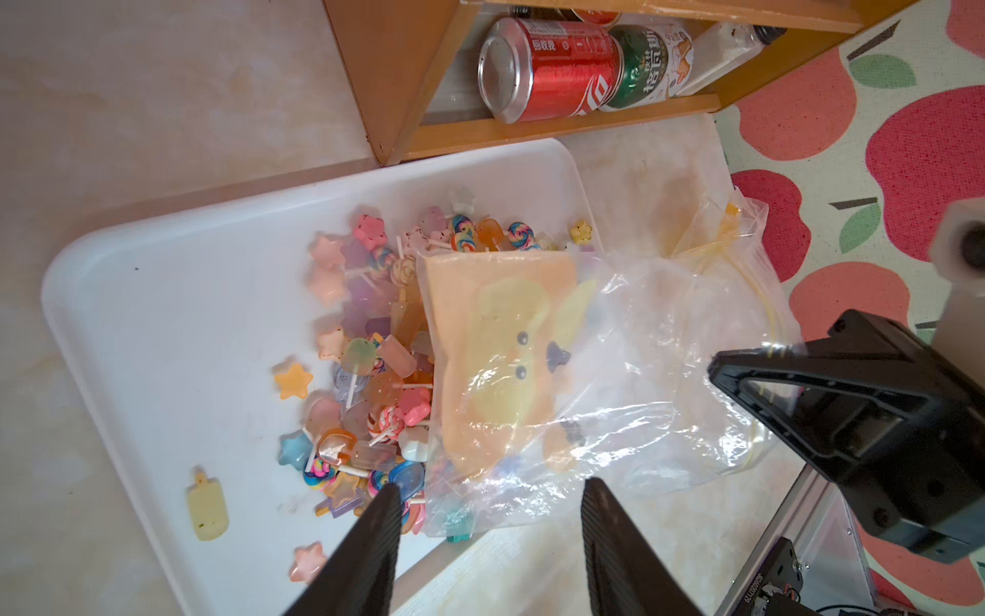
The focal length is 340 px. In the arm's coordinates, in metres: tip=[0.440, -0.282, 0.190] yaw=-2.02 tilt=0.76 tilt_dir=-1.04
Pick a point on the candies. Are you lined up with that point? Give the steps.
Candies: pixel (368, 346)
Spot straight below the gripper: (381, 417)
Offset right in the image: about -0.009 m
Offset up in the image: about 0.042 m
Image right, in the arm's axes = (cos(yaw), sin(yaw)) = (cos(-2.02), sin(-2.02)) = (-0.434, -0.901)
Image up, in the arm's axes = (-sin(yaw), cos(yaw)) = (0.901, -0.434)
Move = offset right * image right + offset up * image up = -0.009 * (-0.434, -0.901) + 0.042 * (0.901, -0.434) = (0.042, -0.010) m
Goal = tip + move = (0.440, -0.282) + (0.042, -0.010) = (0.482, -0.292) m
Distance to move = sqrt(0.042^2 + (-0.010)^2) = 0.043 m
Lined up (within 0.02 m)? 0.043 >= 0.02, so no
